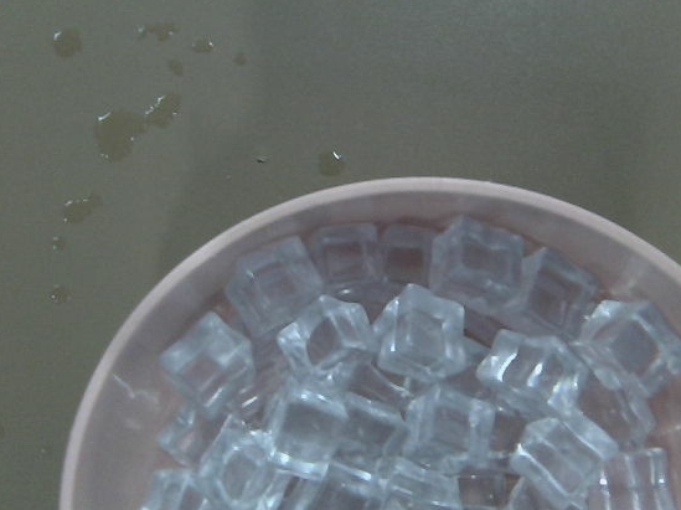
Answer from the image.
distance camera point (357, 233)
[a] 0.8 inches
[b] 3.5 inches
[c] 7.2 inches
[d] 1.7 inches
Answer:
c
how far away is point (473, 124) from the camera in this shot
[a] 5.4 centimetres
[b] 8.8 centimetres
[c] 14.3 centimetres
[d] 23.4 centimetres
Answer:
d
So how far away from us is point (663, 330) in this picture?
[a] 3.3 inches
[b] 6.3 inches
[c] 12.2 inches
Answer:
b
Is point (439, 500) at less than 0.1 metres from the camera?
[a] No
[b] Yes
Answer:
a
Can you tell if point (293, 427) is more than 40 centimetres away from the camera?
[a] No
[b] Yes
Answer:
a
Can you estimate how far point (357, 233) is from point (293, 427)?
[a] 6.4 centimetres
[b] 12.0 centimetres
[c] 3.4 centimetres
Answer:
a
